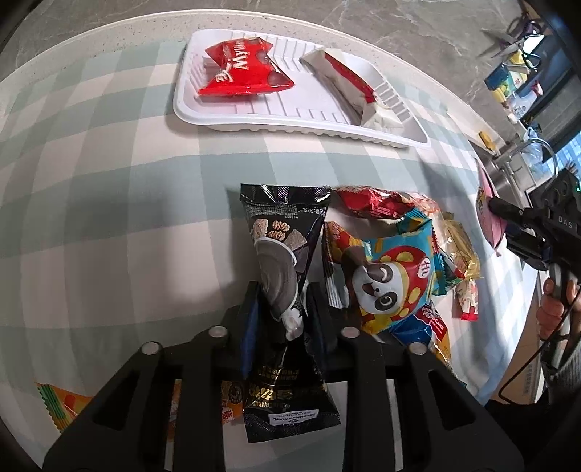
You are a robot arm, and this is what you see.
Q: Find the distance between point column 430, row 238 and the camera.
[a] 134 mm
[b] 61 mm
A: [a]
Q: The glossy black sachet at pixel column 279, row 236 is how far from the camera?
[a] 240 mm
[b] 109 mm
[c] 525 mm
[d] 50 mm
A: [b]
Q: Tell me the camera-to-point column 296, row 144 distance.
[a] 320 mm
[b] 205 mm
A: [b]
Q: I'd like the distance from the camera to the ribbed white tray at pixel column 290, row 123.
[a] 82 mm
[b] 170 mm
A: [b]
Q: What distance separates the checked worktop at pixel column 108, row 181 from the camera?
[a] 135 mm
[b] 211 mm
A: [a]
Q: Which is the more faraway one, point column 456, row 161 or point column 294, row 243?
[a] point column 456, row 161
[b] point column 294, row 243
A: [a]
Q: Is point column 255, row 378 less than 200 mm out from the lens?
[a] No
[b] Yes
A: [b]
